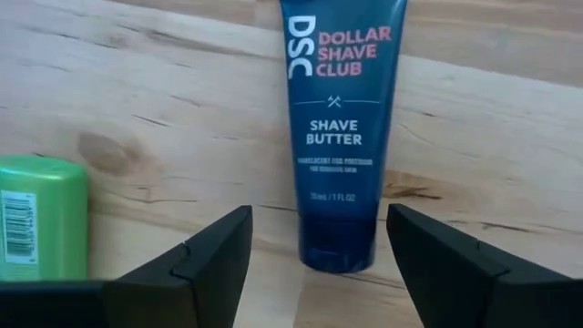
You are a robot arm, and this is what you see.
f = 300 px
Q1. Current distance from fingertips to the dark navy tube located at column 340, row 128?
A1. Around 1.3 in, I'd say.

